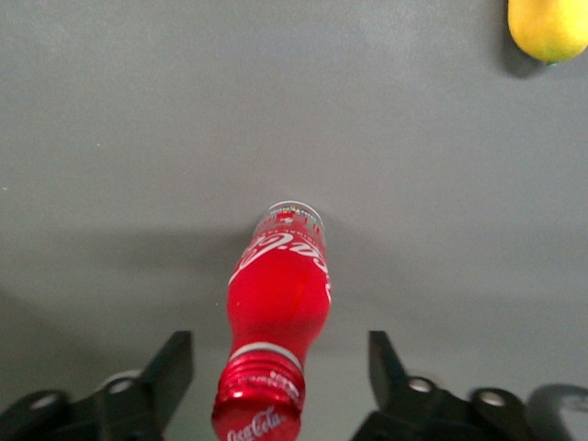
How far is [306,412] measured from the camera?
0.327 meters

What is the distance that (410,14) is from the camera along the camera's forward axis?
24.2 centimetres

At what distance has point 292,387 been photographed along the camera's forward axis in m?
0.101

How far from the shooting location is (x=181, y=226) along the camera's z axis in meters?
0.281

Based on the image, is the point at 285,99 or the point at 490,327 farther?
the point at 490,327

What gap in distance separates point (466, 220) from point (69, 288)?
1.088 feet

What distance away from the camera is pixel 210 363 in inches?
12.32

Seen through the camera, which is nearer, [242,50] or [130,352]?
[242,50]

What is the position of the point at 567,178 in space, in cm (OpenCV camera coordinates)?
(20.9, -3.3, 27.2)

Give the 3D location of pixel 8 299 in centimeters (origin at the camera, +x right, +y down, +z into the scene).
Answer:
(-24.6, 6.6, 29.8)

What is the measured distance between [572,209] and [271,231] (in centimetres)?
25.1

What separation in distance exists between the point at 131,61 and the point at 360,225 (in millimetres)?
207

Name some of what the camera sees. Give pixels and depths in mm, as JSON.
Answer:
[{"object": "bottle", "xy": [276, 322], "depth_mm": 125}]

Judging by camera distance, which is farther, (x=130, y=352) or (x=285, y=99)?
(x=130, y=352)

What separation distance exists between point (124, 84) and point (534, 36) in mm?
279

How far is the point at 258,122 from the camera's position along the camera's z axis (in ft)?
0.857

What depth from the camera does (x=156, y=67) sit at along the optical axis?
0.823ft

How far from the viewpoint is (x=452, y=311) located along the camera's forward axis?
0.301 m
